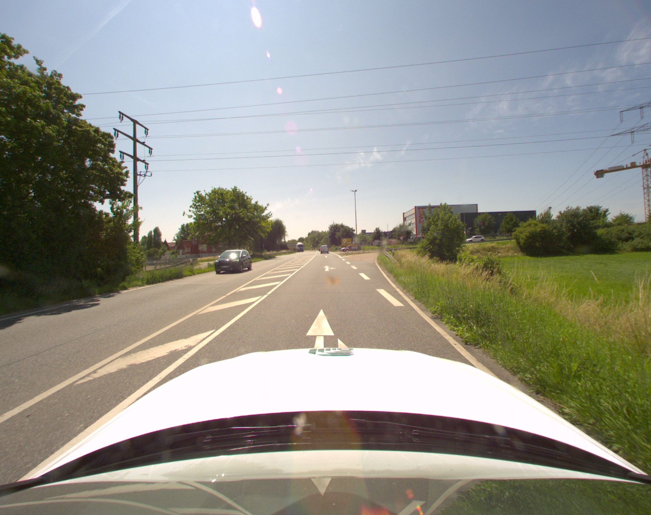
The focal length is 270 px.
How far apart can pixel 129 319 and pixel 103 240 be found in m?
9.44

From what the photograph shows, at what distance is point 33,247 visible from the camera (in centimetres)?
972

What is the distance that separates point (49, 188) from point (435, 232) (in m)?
43.9

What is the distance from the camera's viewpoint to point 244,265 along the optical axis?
19.5m

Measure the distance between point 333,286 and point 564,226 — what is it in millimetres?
60317

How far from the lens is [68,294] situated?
883 cm

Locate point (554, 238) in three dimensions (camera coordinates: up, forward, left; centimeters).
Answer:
(337, 4823, -4057)

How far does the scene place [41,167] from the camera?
922 centimetres

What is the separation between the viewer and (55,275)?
10.2 meters

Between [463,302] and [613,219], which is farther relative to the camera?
[613,219]

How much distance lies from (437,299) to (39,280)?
39.8 feet

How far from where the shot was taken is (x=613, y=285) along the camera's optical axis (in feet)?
54.1

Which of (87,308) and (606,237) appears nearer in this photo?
(87,308)

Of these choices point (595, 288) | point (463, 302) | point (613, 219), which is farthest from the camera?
point (613, 219)

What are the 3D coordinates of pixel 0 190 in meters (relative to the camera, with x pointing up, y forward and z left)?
(2.05, 8.47, 10.07)

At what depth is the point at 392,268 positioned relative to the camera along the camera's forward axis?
47.4 ft

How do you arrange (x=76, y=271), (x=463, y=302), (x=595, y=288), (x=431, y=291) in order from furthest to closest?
(x=595, y=288)
(x=76, y=271)
(x=431, y=291)
(x=463, y=302)

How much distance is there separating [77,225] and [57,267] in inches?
77.9

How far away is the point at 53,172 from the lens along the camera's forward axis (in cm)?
940

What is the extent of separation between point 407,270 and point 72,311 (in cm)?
1187

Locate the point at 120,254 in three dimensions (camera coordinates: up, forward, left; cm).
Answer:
(17, 1383, 1026)

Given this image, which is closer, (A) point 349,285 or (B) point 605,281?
(A) point 349,285

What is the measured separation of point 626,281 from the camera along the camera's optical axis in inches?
672
